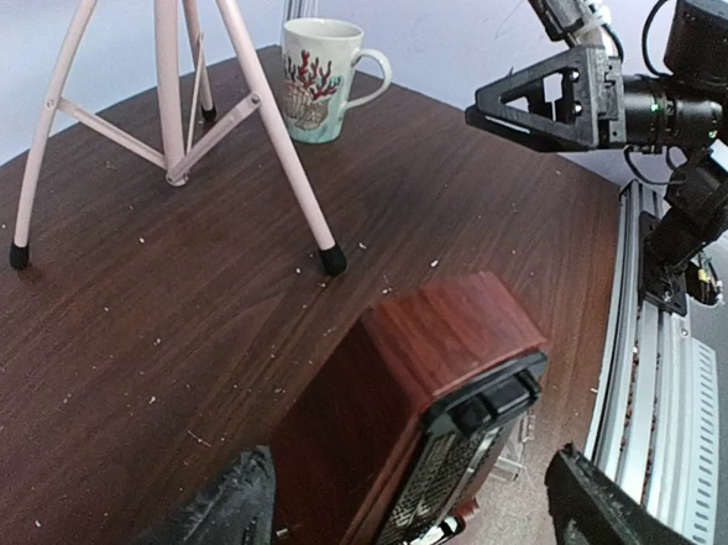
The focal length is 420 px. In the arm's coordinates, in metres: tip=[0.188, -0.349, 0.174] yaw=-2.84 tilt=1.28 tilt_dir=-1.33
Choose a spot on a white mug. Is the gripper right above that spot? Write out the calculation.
White mug: at (323, 50)
Where the gripper would land: (411, 472)
Error right in the image: about -0.095 m
Error up in the image: about 0.410 m
Image right, in the arm's axes = (cos(yaw), sin(yaw)) = (cos(-2.84), sin(-2.84)) = (-0.955, -0.297)
Image up, in the arm's axes = (-sin(yaw), cos(yaw)) = (0.297, -0.955)
Move = error right * image right + error up * image up = -0.095 * (-0.955, -0.297) + 0.410 * (0.297, -0.955) = (0.212, -0.363) m
Goal = tip + move = (0.188, -0.349) + (0.212, -0.363) = (0.400, -0.712) m
Length of the move = sqrt(0.212^2 + (-0.363)^2) = 0.420 m
Lined up (within 0.02 m)? 0.420 >= 0.02, so no
